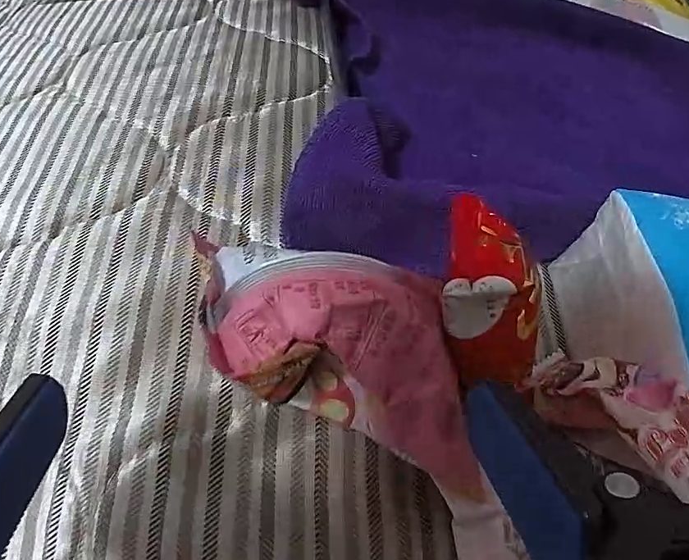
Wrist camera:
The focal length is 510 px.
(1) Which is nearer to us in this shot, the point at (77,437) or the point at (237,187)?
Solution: The point at (77,437), by the look of it.
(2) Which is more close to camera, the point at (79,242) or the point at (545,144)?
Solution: The point at (79,242) is closest.
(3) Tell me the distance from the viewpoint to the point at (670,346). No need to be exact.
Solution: Maybe 5 in.
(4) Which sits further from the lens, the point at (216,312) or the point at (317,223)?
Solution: That's the point at (317,223).
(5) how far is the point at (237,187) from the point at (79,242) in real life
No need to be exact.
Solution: Roughly 3 in.
